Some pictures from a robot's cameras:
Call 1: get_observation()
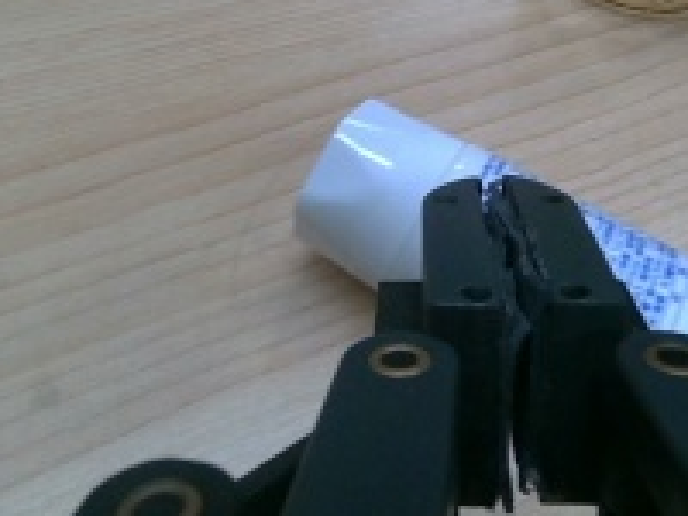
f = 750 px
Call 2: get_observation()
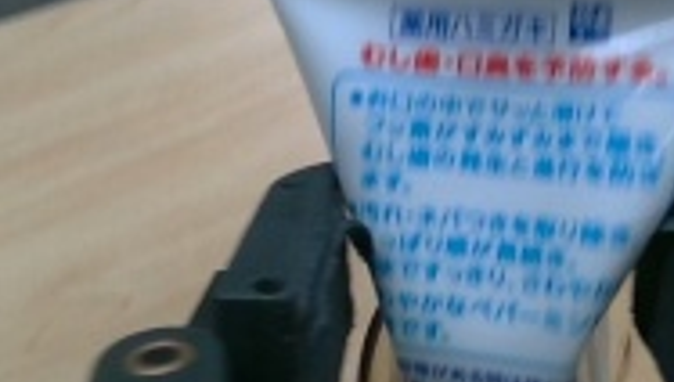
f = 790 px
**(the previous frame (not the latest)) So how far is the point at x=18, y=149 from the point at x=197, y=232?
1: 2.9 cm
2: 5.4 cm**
2

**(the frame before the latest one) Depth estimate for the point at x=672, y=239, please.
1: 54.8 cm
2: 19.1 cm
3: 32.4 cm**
2

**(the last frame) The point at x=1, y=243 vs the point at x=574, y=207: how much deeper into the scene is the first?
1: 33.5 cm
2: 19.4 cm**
2

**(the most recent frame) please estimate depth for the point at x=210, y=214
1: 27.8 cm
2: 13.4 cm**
1

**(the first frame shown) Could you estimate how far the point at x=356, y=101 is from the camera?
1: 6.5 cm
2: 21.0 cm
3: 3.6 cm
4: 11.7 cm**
2

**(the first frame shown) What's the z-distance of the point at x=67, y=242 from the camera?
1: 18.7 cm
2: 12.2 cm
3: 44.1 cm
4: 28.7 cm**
1

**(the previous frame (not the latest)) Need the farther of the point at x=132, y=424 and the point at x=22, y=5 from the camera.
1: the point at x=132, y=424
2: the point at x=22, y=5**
2

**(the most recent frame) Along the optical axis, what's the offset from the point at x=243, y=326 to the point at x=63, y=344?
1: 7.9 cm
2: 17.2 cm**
2

